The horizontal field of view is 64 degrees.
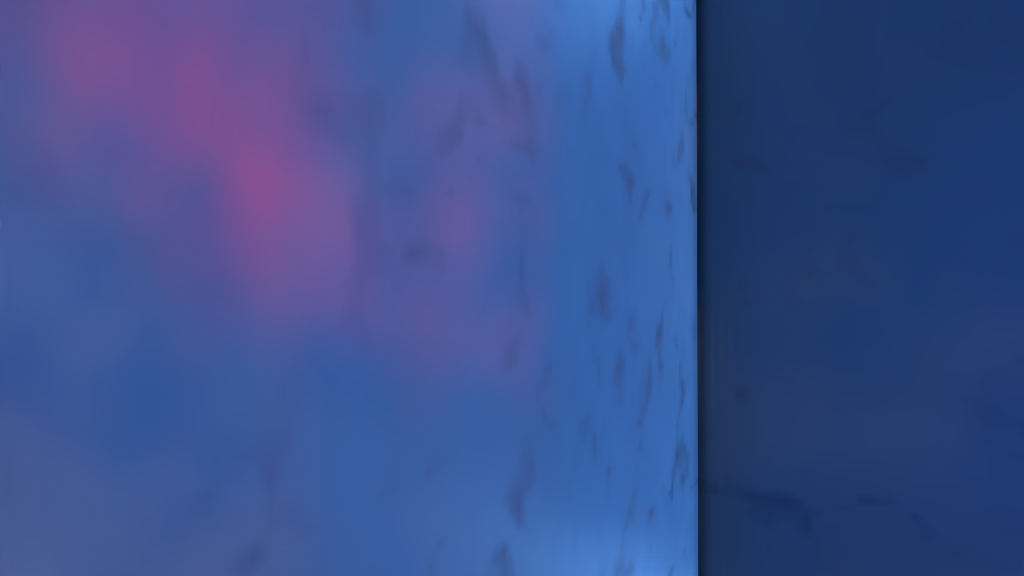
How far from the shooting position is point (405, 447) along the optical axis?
0.20 meters

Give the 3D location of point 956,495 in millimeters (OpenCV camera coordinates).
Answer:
(215, 100, 394)

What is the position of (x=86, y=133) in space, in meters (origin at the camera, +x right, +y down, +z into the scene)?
(-0.063, -0.023, 0.120)

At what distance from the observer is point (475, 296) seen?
0.22 m

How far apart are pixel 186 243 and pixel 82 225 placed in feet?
0.06

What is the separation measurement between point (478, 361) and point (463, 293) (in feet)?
0.07

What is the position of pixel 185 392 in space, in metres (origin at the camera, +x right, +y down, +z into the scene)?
(-0.055, 0.018, 0.137)

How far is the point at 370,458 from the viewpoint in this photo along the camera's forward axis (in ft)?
0.60

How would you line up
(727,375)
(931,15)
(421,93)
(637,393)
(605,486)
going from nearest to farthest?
(421,93), (605,486), (637,393), (931,15), (727,375)

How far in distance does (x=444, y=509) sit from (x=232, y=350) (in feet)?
0.28

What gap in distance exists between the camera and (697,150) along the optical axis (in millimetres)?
438

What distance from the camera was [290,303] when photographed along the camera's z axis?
159 mm

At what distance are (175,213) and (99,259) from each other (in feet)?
0.05

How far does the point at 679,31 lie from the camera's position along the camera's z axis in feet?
1.33

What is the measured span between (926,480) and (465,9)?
1.080 ft

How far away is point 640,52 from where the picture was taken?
350mm

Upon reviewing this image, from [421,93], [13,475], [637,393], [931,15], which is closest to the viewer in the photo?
[13,475]

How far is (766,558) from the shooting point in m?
0.44

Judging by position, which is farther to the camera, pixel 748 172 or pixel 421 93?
pixel 748 172

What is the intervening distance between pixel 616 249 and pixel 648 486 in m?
0.12

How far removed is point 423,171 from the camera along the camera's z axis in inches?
7.88

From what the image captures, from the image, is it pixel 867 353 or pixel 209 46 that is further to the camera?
pixel 867 353

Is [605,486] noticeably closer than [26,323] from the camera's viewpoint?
No
